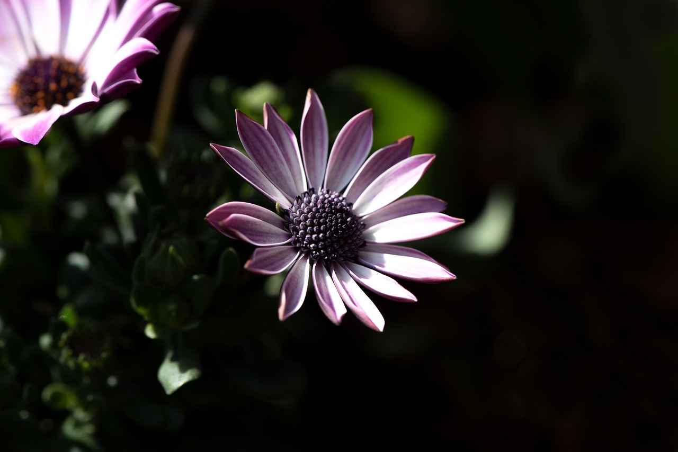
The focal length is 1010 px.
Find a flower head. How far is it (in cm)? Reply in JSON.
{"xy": [332, 211], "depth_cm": 19.8}
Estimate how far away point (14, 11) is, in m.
0.22
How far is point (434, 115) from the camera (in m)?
0.29
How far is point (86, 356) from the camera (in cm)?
19.8
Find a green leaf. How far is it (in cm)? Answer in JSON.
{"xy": [178, 365], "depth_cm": 19.2}
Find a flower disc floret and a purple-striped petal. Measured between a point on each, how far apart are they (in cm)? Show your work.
Flower disc floret: at (326, 226), depth ≈ 19.0 cm
Purple-striped petal: at (403, 263), depth ≈ 18.7 cm
Gap across the image ≈ 1.6 cm
Depth gap = 19.0 − 18.7 = 0.3 cm
Total distance = √(gap across the image² + depth gap²) = √(1.6² + 0.3²) = 1.6 cm
